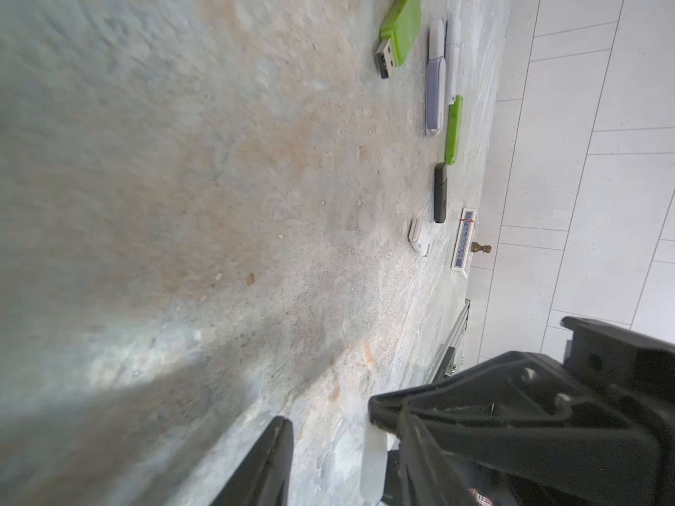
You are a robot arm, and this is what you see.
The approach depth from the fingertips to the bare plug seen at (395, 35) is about 106 mm.
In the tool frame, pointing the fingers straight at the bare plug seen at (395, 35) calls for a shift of 23 mm right and 119 mm up.
